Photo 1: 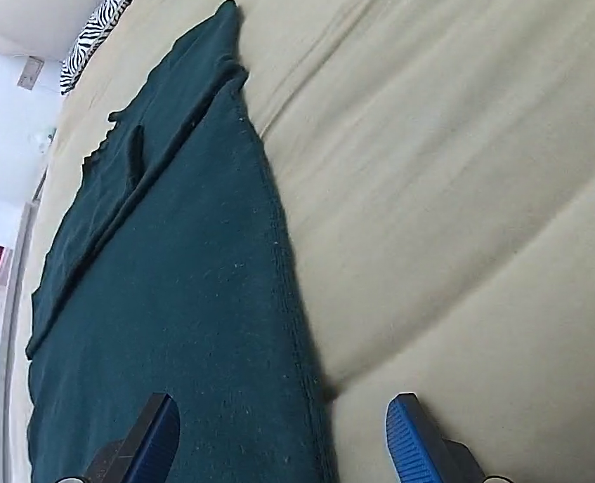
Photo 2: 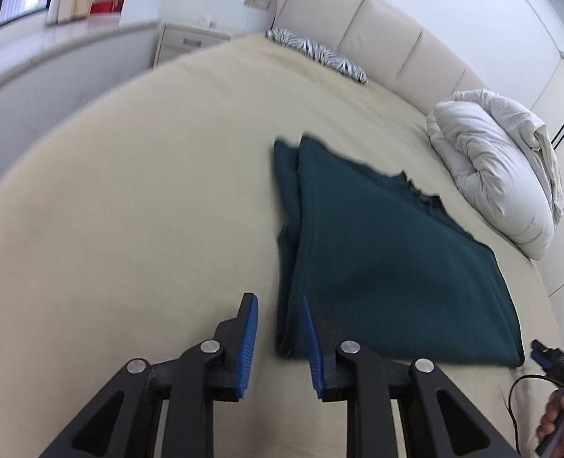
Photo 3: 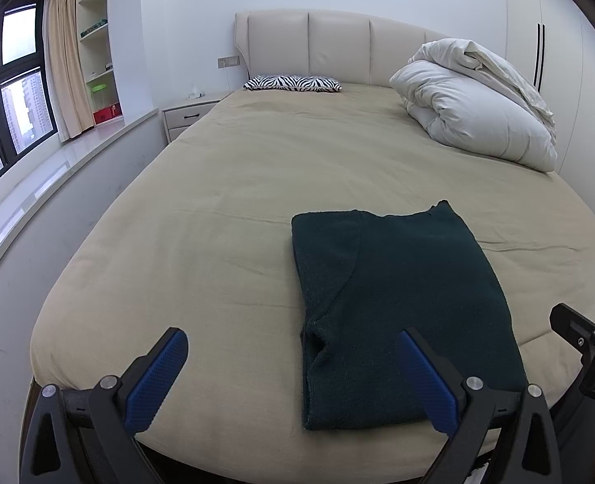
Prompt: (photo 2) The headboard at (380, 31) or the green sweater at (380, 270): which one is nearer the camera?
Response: green sweater

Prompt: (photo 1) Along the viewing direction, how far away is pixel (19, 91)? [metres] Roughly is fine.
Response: 2.1

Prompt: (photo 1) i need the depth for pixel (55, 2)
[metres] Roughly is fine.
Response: 1.7

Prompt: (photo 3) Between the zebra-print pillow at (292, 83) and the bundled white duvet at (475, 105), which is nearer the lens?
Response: bundled white duvet

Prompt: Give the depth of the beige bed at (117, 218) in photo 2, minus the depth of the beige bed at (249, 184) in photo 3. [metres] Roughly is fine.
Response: -0.3

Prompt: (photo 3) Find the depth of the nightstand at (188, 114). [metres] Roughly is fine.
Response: 1.8

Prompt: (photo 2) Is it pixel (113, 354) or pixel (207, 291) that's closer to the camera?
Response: pixel (113, 354)

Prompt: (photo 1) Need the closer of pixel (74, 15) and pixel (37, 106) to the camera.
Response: pixel (74, 15)

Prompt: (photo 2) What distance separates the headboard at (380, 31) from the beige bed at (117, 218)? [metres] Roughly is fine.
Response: 1.9

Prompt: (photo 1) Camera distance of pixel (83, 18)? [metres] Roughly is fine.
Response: 1.8

